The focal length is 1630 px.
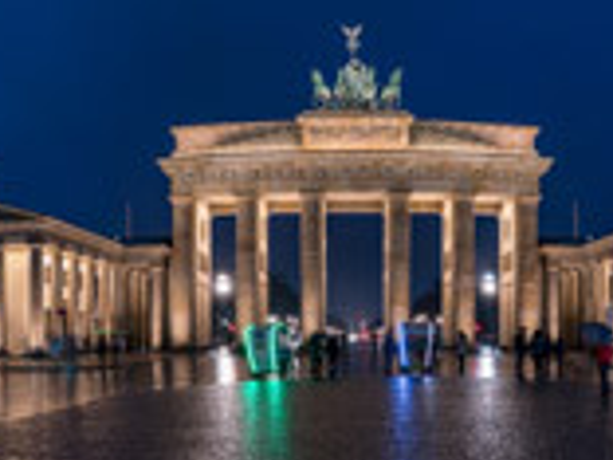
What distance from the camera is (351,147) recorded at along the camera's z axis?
79.3 metres

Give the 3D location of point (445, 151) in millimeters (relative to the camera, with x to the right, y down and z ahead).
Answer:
(6994, -3720, 79985)

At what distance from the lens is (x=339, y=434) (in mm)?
17735

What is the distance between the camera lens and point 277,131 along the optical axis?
79890mm

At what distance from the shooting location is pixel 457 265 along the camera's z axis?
259 feet

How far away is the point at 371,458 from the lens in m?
14.5

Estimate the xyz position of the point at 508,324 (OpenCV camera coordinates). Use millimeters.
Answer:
(9773, 4612, 77121)

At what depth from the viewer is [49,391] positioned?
99.8 ft

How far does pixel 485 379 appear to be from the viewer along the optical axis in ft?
122

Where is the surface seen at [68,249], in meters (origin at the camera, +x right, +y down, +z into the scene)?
(-11.20, 1.08, 78.08)

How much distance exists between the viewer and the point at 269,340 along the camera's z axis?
3777 cm

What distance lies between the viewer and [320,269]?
7894 centimetres
